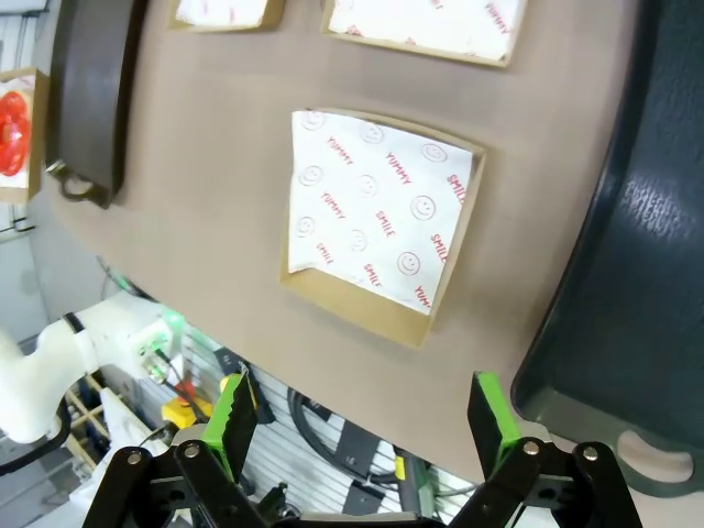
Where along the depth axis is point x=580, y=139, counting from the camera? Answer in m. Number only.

0.212

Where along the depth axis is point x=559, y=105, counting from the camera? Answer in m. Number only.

0.212

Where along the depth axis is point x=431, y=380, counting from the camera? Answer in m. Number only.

0.315

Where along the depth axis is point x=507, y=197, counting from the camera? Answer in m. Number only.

0.247

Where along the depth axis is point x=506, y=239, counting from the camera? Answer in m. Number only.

0.255

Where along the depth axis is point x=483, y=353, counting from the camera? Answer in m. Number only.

0.286

